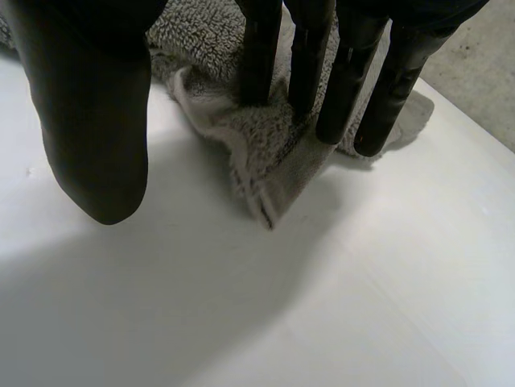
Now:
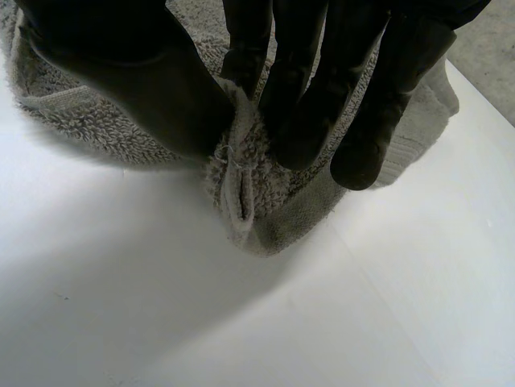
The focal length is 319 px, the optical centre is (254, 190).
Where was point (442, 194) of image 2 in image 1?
[431, 183]
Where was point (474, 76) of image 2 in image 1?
[430, 78]
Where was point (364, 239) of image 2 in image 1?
[359, 236]
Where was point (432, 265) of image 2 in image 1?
[440, 260]
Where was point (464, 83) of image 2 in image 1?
[422, 84]
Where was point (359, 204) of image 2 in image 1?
[347, 197]
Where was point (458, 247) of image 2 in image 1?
[460, 237]
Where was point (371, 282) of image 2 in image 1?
[378, 288]
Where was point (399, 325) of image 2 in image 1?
[421, 338]
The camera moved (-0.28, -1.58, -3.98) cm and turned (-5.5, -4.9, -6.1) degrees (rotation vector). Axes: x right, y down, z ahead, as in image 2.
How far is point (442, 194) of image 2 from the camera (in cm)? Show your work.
In image 1: (431, 183)
Lens distortion: small
Without the rotation = (431, 183) rotated by (5.5, 4.9, 6.1) degrees = (471, 173)
Parallax in x = 471 - 442 = 29 px
Pixels from centre = 471 - 254 = 217 px
Depth = (focal length × move right - pixels from centre × move ahead) / parallax = (319 × (-0.28) - 217 × (-3.98)) / 29 = (-89.32 - (-863.66)) / 29 = 774.34 / 29 = 26.7 cm
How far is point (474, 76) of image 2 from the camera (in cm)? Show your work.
In image 1: (430, 78)
Lens distortion: small
Without the rotation = (430, 78) rotated by (5.5, 4.9, 6.1) degrees = (489, 58)
Parallax in y = 58 - 76 = -18 px
Pixels from centre = 58 - 190 = -132 px
Depth = (focal length × move down - pixels from centre × move ahead) / parallax = (319 × (-1.58) - (-132) × (-3.98)) / (-18) = (-504.02 - 525.36) / (-18) = -1029.38 / (-18) = 57.2 cm
